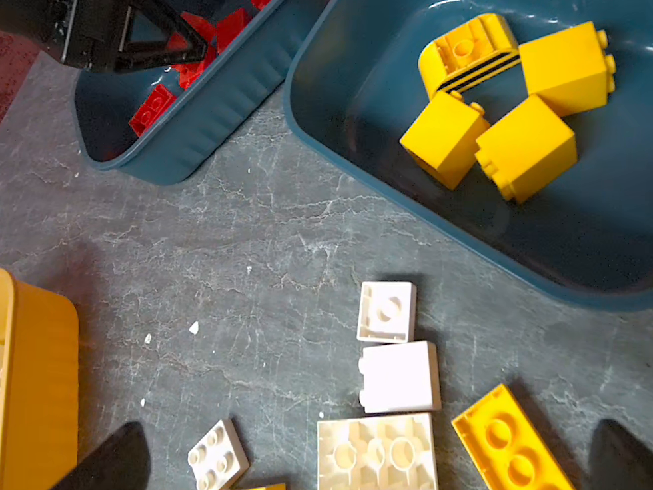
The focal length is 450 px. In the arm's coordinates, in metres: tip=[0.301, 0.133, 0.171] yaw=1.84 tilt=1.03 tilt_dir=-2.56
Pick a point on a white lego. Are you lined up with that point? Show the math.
White lego: at (374, 452)
Spot straight below the gripper: (499, 447)
Error right in the picture: about -0.060 m
Error up in the picture: about -0.001 m
Picture right, in the arm's axes = (cos(yaw), sin(yaw)) = (cos(1.84), sin(1.84)) = (-0.266, 0.964)
Picture up, in the arm's axes = (-sin(yaw), cos(yaw)) = (-0.964, -0.266)
Move = error right * picture right + error up * picture up = -0.060 * (-0.266, 0.964) + (-0.001) * (-0.964, -0.266) = (0.017, -0.058) m
New position = tip + move = (0.301, 0.133) + (0.017, -0.058) = (0.318, 0.075) m
Distance to move = sqrt(0.017^2 + (-0.058)^2) = 0.060 m
Lined up (within 0.02 m)? 0.060 >= 0.02, so no
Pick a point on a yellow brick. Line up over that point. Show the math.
Yellow brick: at (570, 69)
Spot straight below the gripper: (499, 447)
Error right in the picture: about 0.067 m
Error up in the picture: about 0.164 m
Picture right, in the arm's axes = (cos(yaw), sin(yaw)) = (cos(1.84), sin(1.84)) = (-0.266, 0.964)
Picture up, in the arm's axes = (-sin(yaw), cos(yaw)) = (-0.964, -0.266)
Move = error right * picture right + error up * picture up = 0.067 * (-0.266, 0.964) + 0.164 * (-0.964, -0.266) = (-0.176, 0.021) m
New position = tip + move = (0.301, 0.133) + (-0.176, 0.021) = (0.125, 0.154) m
Distance to move = sqrt((-0.176)^2 + 0.021^2) = 0.177 m
Lined up before moving (within 0.02 m)? 0.177 >= 0.02, so no
